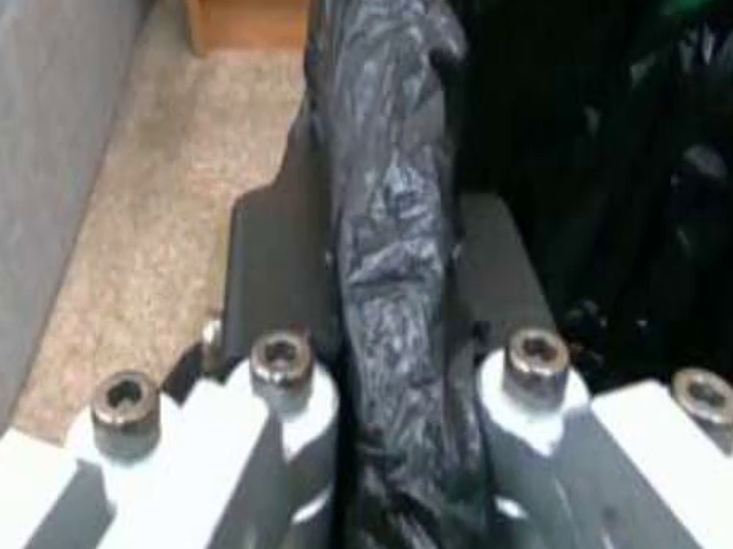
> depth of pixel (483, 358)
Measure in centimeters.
10.2 centimeters from the camera.
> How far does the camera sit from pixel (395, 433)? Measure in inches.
It's 3.7 inches away.
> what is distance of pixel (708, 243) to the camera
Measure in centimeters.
Around 21.8 centimeters.
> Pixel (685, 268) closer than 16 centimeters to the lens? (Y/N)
N
